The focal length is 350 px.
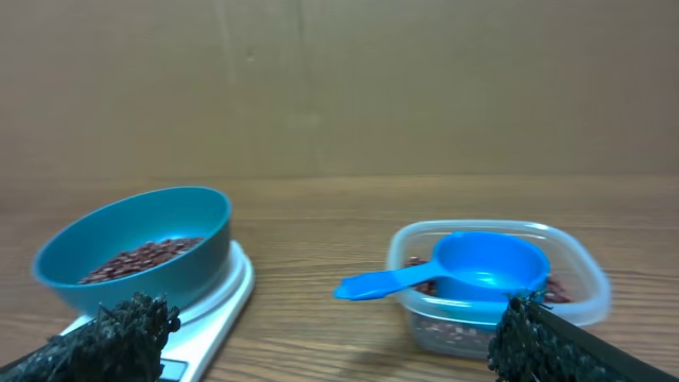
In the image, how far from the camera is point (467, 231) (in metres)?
0.316

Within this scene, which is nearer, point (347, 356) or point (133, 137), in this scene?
point (347, 356)

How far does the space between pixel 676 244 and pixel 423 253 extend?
293 millimetres

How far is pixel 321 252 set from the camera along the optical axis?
43.6 centimetres

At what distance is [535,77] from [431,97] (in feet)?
0.501

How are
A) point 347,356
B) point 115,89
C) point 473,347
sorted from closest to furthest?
point 473,347
point 347,356
point 115,89

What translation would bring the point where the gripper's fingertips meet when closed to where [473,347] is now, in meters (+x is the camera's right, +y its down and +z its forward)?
(0.106, 0.087, 0.168)

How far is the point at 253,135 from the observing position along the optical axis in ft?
2.117

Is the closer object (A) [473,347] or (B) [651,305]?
(A) [473,347]

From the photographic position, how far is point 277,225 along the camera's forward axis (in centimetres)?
50.5

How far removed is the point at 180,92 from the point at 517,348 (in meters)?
0.682

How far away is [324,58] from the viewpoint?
56.3 cm

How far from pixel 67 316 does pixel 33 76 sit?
58.1cm

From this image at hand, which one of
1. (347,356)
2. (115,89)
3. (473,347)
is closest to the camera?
(473,347)

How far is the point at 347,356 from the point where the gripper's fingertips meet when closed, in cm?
22.7

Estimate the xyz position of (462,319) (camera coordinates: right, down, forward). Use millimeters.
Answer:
(88, 91, 240)

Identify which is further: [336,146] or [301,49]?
[336,146]

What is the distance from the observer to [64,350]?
6.1cm

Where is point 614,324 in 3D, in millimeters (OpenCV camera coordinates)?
(241, 116, 295)

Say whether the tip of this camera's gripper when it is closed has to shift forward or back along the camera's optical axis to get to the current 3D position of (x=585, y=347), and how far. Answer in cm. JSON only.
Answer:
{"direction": "back", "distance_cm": 2.9}

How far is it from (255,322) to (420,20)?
1.540 feet

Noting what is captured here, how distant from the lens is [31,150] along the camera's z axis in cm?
77.0

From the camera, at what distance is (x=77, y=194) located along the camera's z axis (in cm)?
69.6

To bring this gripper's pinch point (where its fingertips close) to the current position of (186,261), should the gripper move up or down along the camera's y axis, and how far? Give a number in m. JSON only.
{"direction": "down", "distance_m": 0.024}

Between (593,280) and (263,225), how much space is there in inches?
15.48

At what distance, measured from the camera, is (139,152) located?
71.4 cm

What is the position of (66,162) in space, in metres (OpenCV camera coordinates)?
(-0.607, -0.060, 0.766)
